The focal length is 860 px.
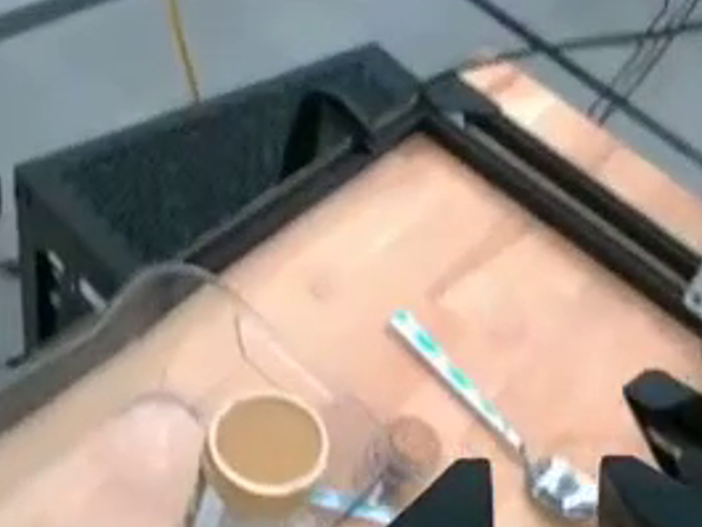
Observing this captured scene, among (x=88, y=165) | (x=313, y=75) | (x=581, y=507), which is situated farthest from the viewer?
(x=313, y=75)

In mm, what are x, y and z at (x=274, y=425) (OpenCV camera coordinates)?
(-36, 79, 420)

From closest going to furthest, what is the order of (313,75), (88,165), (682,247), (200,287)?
(200,287)
(682,247)
(88,165)
(313,75)

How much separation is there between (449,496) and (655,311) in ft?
2.201

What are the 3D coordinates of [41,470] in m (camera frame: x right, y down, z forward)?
(-0.170, 0.116, 0.493)

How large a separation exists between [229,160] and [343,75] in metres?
0.247

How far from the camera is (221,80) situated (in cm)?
204.5

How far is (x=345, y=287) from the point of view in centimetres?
63.9

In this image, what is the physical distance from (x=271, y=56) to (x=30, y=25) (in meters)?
0.524

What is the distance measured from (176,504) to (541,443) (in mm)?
252

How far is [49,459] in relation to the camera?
1.635 ft

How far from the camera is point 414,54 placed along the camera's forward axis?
2.336 m

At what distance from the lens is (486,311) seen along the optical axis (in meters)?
0.660

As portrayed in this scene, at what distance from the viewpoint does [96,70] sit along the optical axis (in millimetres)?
1958

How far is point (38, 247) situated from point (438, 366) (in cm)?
61.1

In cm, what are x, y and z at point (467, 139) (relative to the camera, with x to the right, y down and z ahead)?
(10.6, -11.0, 76.9)

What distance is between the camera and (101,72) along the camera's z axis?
195.7 cm

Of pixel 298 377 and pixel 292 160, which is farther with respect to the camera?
pixel 292 160

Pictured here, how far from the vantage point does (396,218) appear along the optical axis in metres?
0.700

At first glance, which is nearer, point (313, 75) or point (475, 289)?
point (475, 289)

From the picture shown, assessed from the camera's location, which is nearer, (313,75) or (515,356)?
(515,356)

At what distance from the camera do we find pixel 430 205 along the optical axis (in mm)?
721

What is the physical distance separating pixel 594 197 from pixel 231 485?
0.489 m
